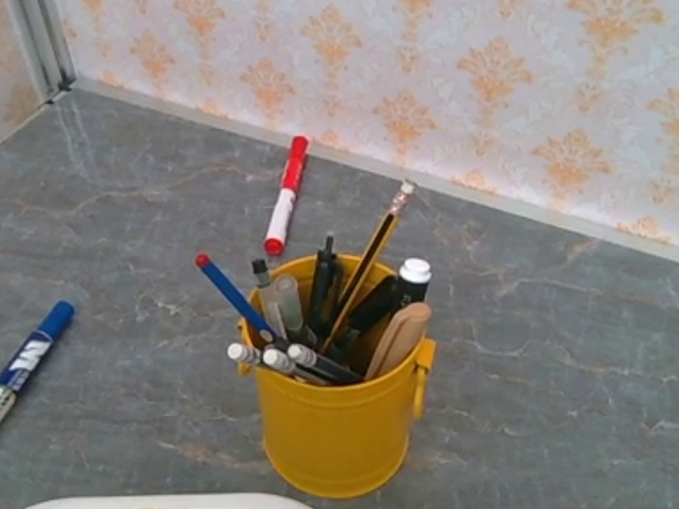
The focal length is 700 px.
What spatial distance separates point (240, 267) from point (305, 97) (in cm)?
20.4

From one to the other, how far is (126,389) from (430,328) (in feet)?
0.721

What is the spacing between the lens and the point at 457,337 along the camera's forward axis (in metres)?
0.506

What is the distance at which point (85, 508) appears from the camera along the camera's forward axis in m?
0.107

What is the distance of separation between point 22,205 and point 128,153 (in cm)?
11.3

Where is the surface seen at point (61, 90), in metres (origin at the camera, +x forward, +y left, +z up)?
(0.804, 0.329, 0.195)

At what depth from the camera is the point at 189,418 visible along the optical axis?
1.494 ft

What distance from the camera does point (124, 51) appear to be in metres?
0.748

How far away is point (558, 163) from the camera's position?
0.600 meters

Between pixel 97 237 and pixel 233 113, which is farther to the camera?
pixel 233 113

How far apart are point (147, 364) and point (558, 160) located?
367mm

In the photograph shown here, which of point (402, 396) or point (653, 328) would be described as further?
point (653, 328)

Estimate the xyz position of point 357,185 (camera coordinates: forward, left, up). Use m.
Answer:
(0.630, -0.014, 0.061)

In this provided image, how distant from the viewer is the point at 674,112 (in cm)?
53.3

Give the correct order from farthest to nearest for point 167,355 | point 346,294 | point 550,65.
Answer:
point 550,65 → point 167,355 → point 346,294

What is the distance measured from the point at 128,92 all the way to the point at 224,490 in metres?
0.503

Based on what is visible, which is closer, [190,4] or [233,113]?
[190,4]

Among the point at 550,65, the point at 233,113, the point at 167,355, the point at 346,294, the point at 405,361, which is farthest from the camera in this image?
the point at 233,113

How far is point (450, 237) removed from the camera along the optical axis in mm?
581

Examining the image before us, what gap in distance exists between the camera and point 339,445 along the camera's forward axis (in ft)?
1.236

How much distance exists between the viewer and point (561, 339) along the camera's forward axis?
1.660ft

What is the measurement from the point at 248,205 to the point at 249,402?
204 mm

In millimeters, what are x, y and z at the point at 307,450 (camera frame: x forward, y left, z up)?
(387, 18, -109)
